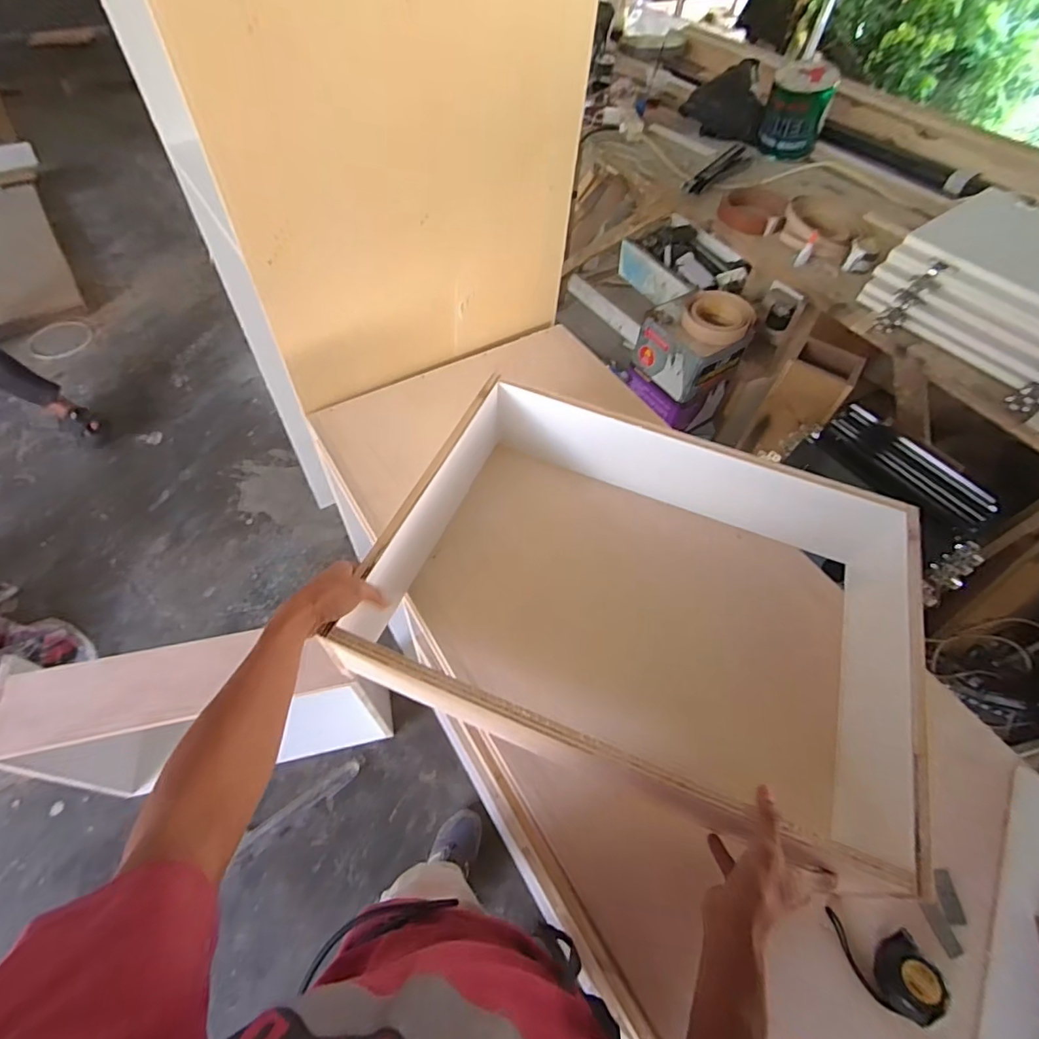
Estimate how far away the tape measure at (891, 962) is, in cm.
55.1
